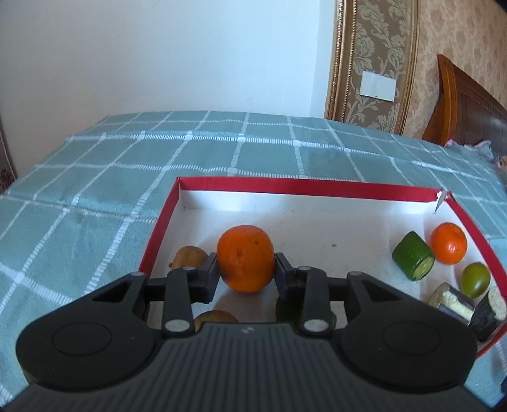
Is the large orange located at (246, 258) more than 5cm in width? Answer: no
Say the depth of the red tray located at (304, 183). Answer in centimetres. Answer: 21
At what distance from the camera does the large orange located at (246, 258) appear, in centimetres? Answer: 12
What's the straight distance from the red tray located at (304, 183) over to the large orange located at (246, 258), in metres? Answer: 0.11
